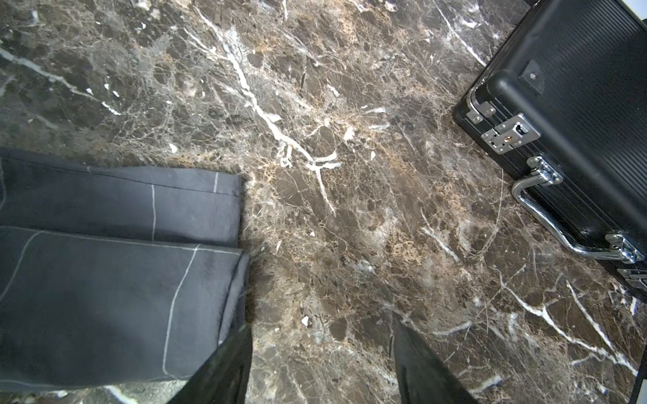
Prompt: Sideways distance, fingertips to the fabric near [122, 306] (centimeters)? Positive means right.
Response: -13.9

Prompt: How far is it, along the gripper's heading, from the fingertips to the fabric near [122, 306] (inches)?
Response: 1.9

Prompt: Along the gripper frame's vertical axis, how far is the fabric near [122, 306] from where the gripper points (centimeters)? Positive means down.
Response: 4.0

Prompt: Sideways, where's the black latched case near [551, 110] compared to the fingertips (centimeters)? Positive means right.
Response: 19.9

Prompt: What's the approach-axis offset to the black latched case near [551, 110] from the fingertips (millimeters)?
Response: 150

